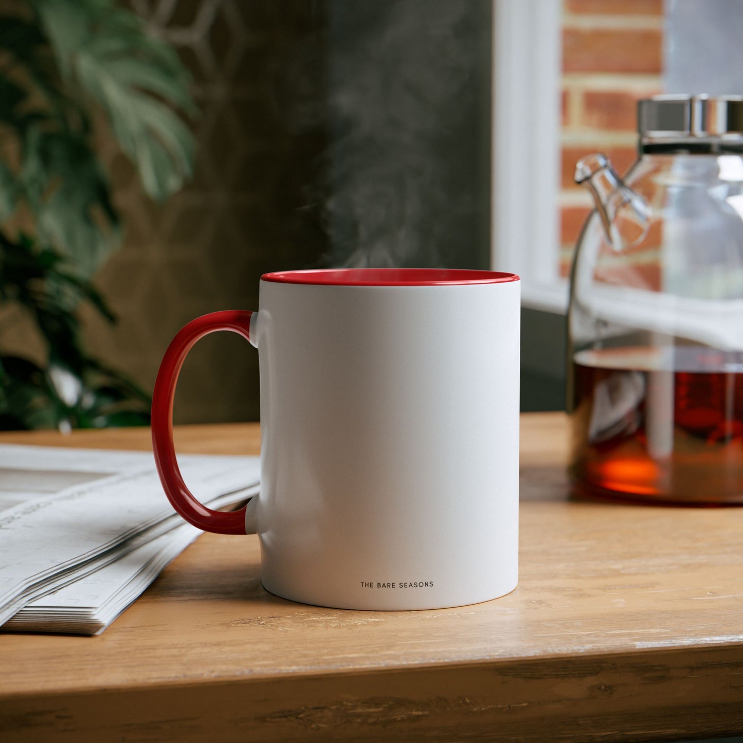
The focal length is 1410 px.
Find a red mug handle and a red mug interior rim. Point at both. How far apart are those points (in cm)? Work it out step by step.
Red mug handle: at (167, 421), depth ≈ 44.4 cm
Red mug interior rim: at (390, 277), depth ≈ 47.6 cm
Difference across the image ≈ 8.5 cm
Depth difference = 47.6 − 44.4 = 3.2 cm
Distance = √(difference across the image² + depth difference²) = √(8.5² + 3.2²) = 9.1 cm
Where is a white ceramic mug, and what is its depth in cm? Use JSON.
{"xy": [375, 435], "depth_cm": 41.2}
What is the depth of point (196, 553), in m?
0.484
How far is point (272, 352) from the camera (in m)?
0.426
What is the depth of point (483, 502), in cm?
42.1
